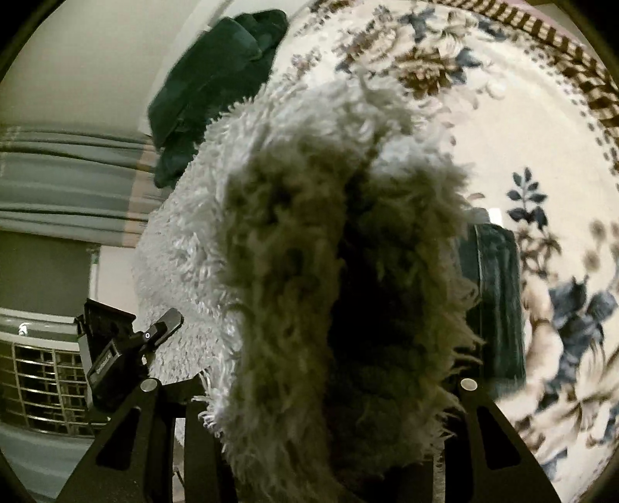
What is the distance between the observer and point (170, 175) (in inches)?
34.15

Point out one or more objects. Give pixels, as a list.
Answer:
- floral bedspread (522, 135)

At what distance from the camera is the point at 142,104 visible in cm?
105.1

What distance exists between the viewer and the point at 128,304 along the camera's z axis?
112.0cm

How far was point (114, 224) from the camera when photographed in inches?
42.66

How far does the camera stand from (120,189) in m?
1.161

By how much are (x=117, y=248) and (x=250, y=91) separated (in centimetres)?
127.0

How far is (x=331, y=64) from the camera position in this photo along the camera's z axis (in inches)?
14.99

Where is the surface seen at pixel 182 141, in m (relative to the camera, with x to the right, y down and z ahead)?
(-0.501, -0.478, 0.758)

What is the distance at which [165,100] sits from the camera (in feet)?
2.376

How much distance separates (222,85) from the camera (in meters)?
0.613

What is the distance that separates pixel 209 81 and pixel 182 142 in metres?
0.268

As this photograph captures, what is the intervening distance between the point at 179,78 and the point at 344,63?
31.23 inches

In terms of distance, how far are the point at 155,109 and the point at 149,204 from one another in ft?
2.379

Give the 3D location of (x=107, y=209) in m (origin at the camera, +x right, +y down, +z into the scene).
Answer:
(-1.250, -0.324, 1.056)
